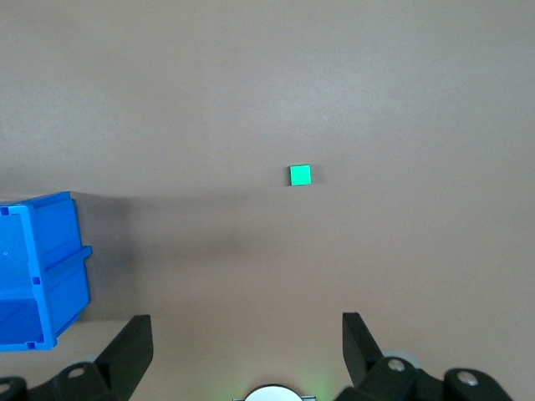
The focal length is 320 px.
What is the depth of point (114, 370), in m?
0.114
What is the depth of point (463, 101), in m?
0.596
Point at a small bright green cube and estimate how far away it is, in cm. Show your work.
Location: (299, 173)
Edge pixels: (290, 175), (310, 174)
Size in the image = √((310 - 290)² + (175 - 174)²) = 20 px
Real size ≈ 3.8 cm
Distance = focal length · real size / size in the image = 320 · 3.8 / 20 = 60.8 cm
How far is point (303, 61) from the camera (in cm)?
58.9
